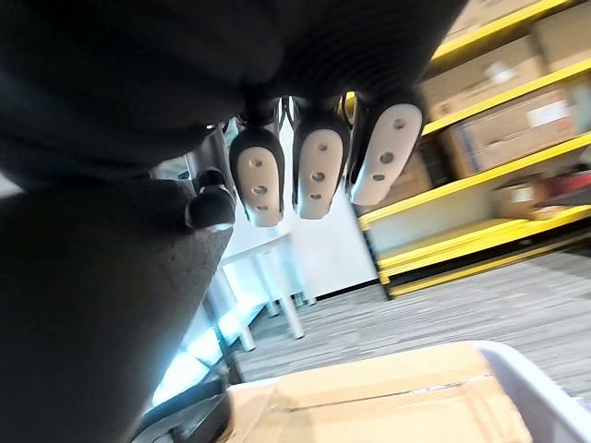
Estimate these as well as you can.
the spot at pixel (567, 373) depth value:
79 cm
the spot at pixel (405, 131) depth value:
8 cm
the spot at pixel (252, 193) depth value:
10 cm
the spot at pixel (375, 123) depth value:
8 cm
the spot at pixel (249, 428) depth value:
30 cm
